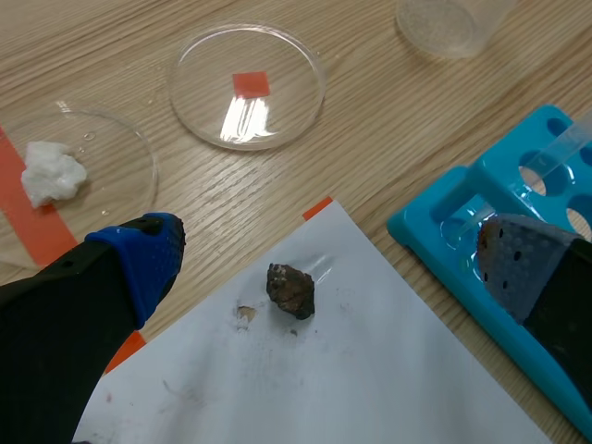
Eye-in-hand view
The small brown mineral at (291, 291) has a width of 2.1cm.
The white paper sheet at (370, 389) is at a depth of 16.4cm.
